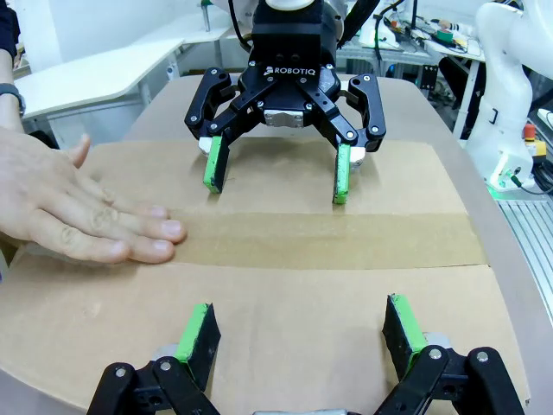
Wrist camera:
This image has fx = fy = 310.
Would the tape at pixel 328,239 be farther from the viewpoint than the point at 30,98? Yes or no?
no
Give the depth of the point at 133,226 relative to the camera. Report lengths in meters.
About 0.189 meters.
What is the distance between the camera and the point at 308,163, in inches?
It's roughly 10.1 inches from the lens.
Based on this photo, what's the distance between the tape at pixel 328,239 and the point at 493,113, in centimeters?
56.7 centimeters or so.
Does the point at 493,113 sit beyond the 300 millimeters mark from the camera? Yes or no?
yes
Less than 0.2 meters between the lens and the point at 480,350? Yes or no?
yes
